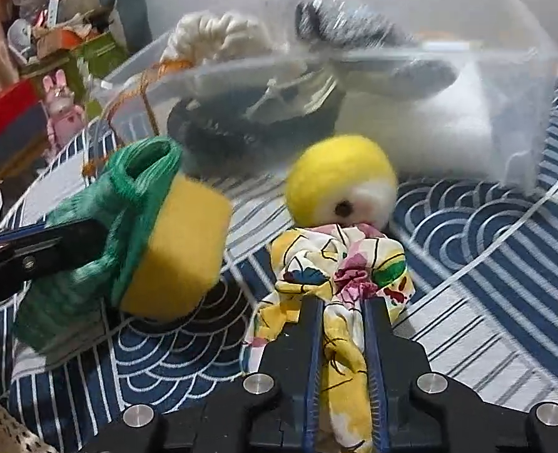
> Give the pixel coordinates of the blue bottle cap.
blue bottle cap not visible
> When you look at this photo, can you tell me which of the two, the yellow sponge or pixel (438, 216), is positioned farther away from the camera that took it?
pixel (438, 216)
> Find a yellow floral scrunchie. Give the pixel, then the depth in centimetres.
(343, 276), 11.4 centimeters
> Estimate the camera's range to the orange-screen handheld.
not in view
